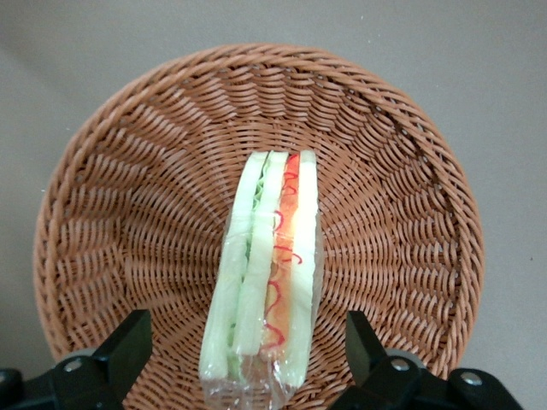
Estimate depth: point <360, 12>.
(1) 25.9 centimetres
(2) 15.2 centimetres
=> 1
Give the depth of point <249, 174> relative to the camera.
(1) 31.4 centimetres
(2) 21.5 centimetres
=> 2
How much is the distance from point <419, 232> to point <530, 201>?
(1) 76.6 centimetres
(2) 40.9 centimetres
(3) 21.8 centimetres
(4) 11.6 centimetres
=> 4
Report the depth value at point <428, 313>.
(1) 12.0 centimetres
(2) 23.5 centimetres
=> 2
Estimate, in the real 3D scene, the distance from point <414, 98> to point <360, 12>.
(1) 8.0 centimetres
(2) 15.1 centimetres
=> 1
